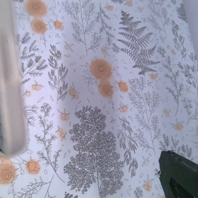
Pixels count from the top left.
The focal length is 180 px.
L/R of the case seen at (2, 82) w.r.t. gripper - Left
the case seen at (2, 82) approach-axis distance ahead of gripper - 0.9 centimeters
